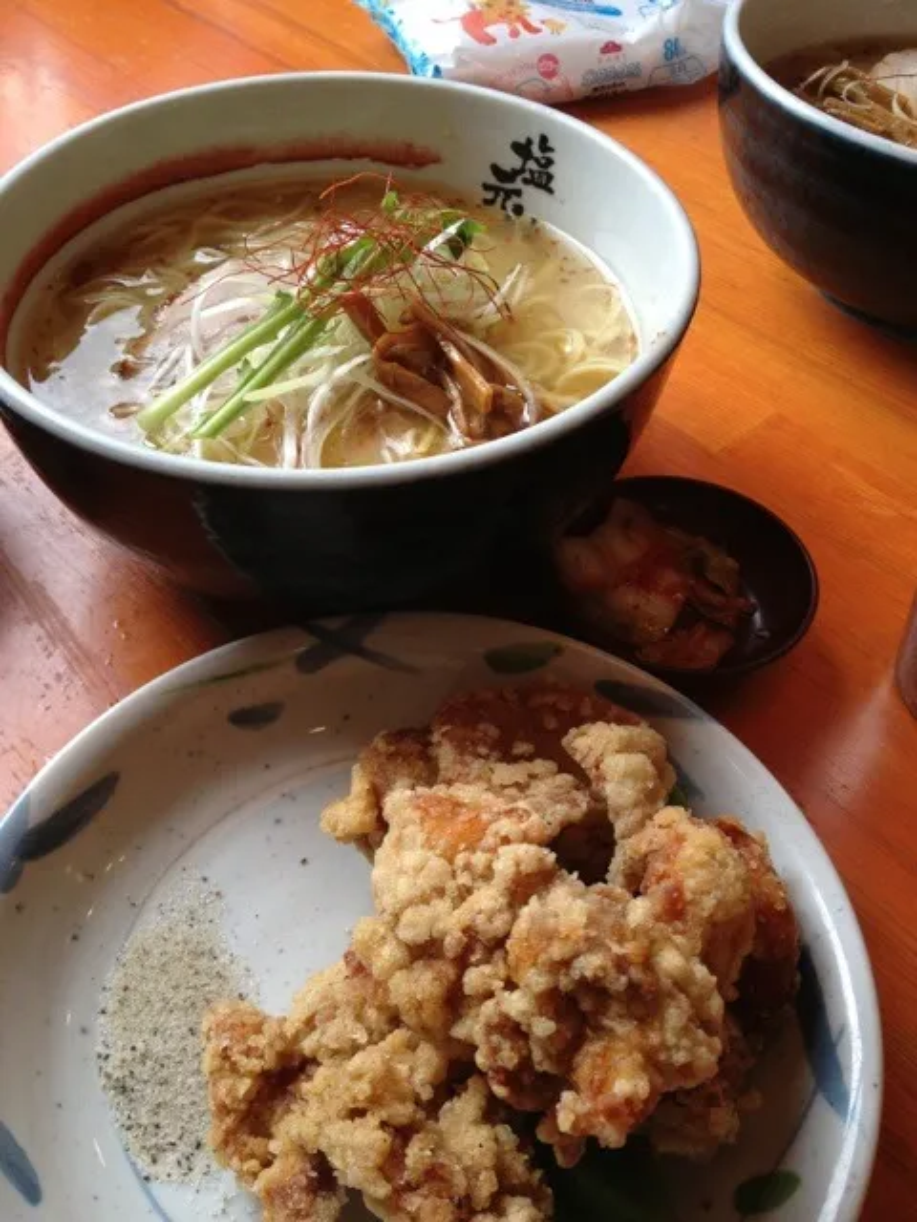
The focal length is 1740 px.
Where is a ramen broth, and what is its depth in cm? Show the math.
Location: (360, 325)
Endpoints: (21, 325), (629, 319)
Apparent size = √((629 - 21)² + (325 - 319)²) = 608 px
Physical size ≈ 17.5 cm
Depth = focal length × physical size / apparent size = 1740 × 17.5 / 608 = 50.1 cm
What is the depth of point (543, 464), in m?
0.41
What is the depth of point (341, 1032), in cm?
37.8
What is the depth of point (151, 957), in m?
0.41
